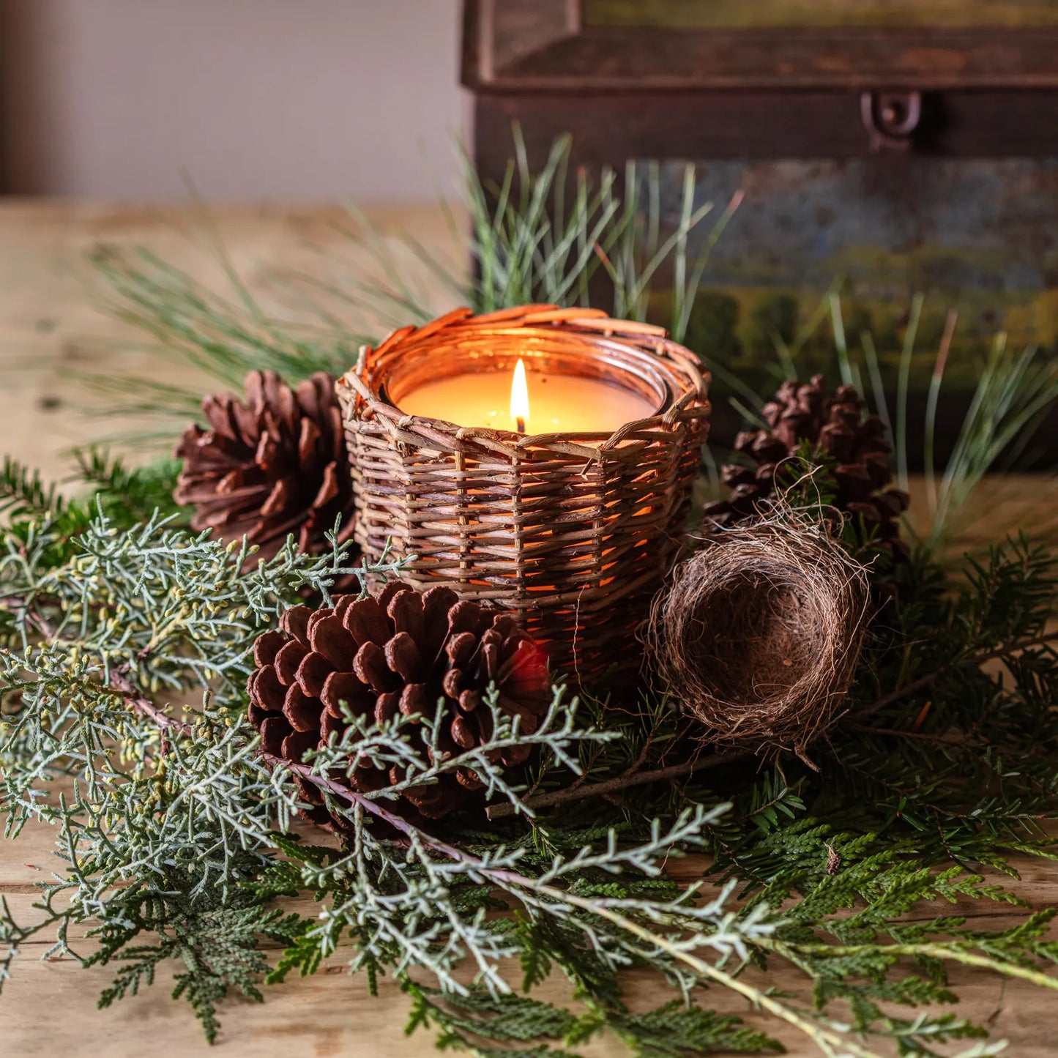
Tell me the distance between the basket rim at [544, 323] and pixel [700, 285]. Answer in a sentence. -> The Euclidean distance from the basket rim at [544, 323] to pixel [700, 285] measures 0.217 m.
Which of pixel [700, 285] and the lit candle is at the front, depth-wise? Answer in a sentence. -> From the camera's viewpoint, the closer of pixel [700, 285] and the lit candle is the lit candle.
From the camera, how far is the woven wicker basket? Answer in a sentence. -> The woven wicker basket is at a depth of 0.558 m.
